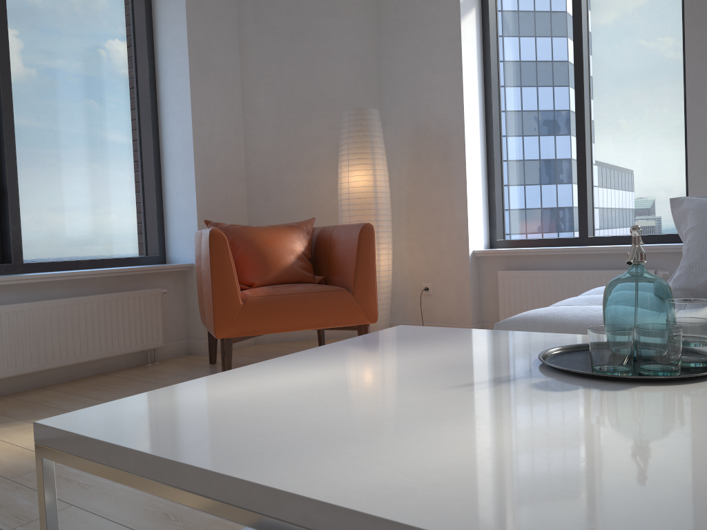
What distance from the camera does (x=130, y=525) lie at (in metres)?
1.57

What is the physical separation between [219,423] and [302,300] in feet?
7.24

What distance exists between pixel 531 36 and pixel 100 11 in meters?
2.86

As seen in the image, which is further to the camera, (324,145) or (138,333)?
(324,145)

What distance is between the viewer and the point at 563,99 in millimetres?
4128

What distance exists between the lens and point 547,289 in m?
3.84

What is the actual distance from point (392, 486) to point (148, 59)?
13.2 ft

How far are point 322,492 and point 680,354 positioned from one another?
0.73 metres

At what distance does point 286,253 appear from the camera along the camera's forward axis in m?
3.39

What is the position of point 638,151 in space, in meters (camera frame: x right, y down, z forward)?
(1.80, -0.72, 3.88)

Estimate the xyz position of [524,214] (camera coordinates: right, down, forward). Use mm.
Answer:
(1209, -354, 4333)

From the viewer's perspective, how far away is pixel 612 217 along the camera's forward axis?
3.99 m

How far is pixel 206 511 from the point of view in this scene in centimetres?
72

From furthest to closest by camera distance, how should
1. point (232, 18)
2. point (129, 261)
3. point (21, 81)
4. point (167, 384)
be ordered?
1. point (232, 18)
2. point (129, 261)
3. point (21, 81)
4. point (167, 384)

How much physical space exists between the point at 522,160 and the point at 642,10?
116 centimetres

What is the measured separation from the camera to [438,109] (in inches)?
164

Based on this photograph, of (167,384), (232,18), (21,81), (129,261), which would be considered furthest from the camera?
(232,18)

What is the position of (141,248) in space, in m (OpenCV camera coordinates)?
(-1.43, -0.11, 4.14)

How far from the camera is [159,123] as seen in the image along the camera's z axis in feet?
13.5

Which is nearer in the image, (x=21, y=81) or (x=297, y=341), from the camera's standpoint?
(x=21, y=81)

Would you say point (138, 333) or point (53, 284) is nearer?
point (53, 284)

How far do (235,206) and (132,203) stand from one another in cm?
67

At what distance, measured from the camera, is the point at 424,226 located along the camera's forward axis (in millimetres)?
4279
